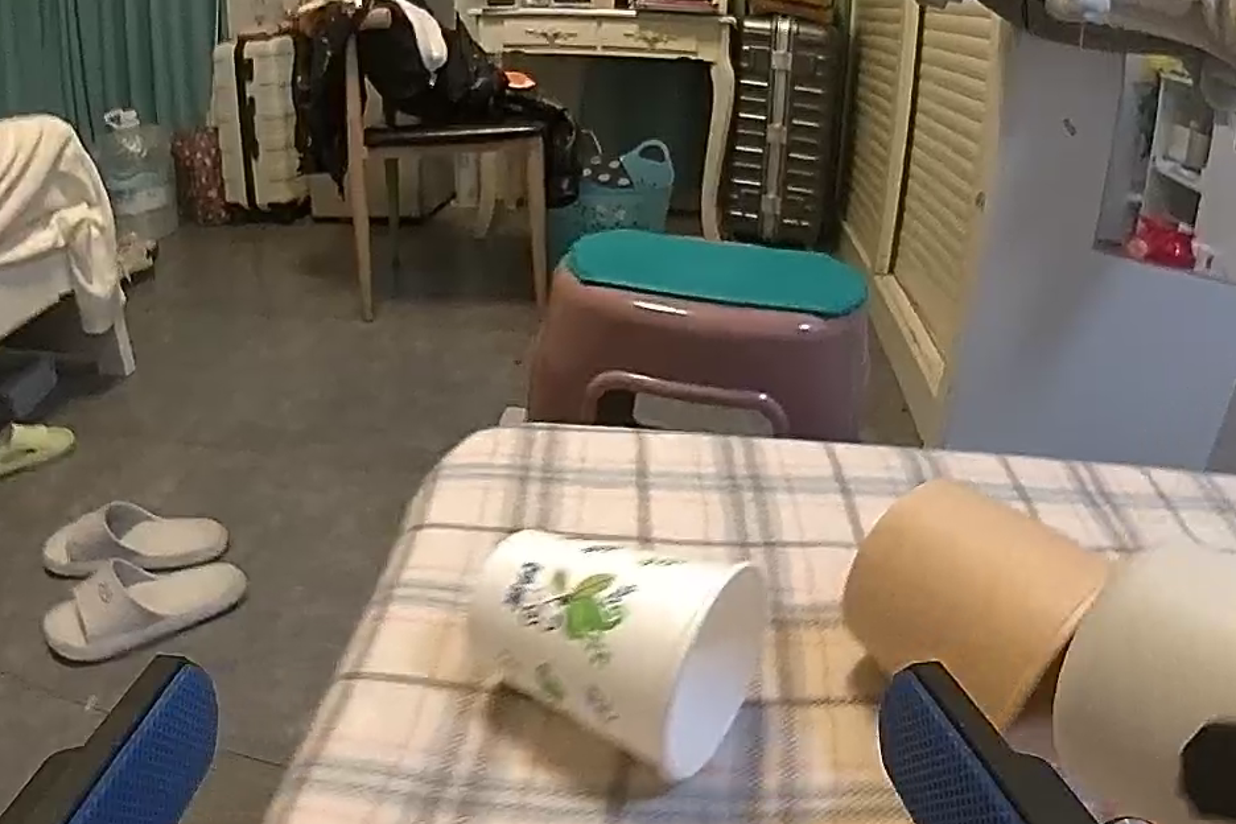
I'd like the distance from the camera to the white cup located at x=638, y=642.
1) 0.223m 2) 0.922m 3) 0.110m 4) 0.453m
1) 0.223m
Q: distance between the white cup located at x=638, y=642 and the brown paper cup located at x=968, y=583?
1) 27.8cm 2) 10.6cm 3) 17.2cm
2) 10.6cm
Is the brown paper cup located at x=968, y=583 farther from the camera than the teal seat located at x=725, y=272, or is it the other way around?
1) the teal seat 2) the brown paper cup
1) the teal seat
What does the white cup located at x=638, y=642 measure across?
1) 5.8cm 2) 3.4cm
1) 5.8cm
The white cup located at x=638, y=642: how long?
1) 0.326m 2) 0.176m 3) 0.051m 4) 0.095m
4) 0.095m
